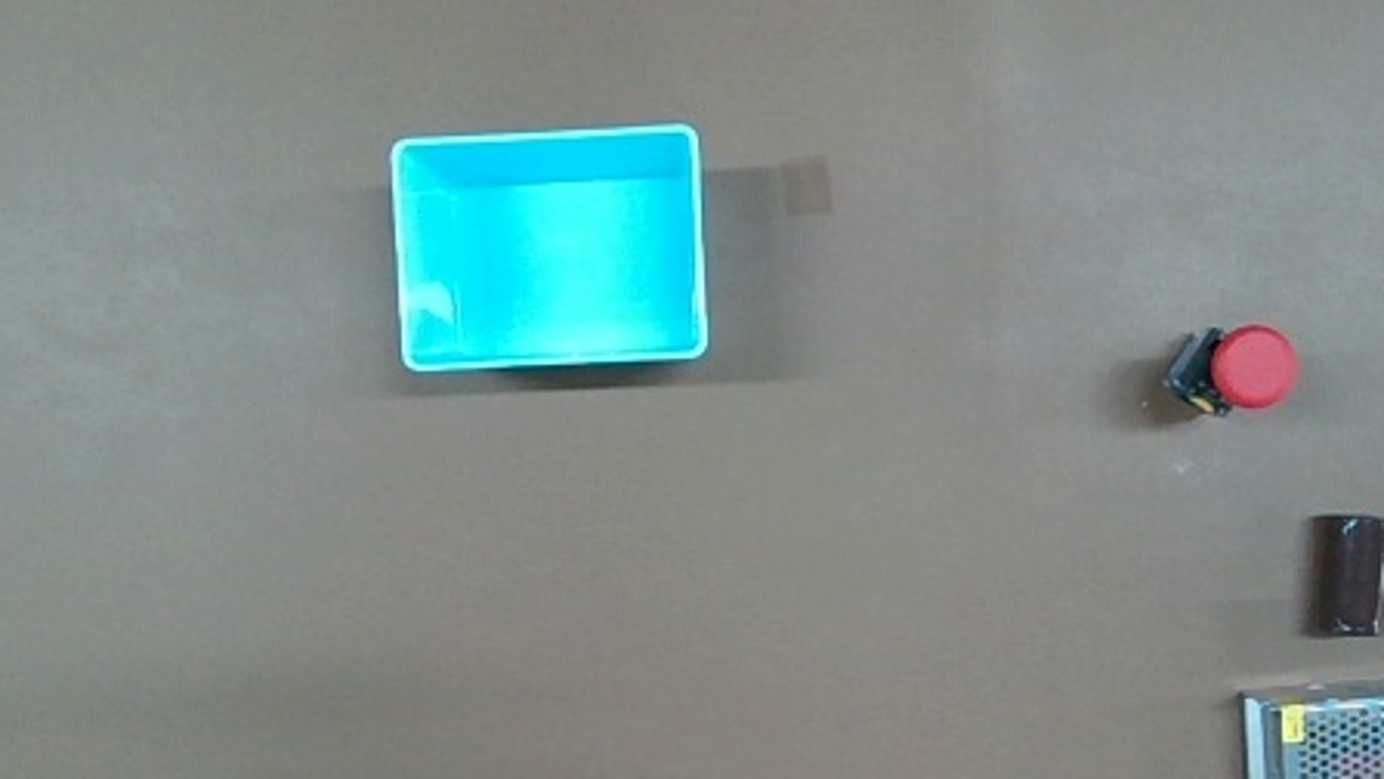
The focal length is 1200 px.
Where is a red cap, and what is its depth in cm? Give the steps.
Location: (1255, 366)
Opposite edges: (1212, 366), (1295, 366)
Apparent size = 1295 - 1212 = 83 px
Actual size ≈ 3.8 cm
Depth = focal length * actual size / apparent size = 1200 * 3.8 / 83 = 54.9 cm
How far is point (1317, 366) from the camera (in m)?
0.62
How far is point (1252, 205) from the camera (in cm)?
62.0
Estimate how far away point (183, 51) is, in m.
0.62
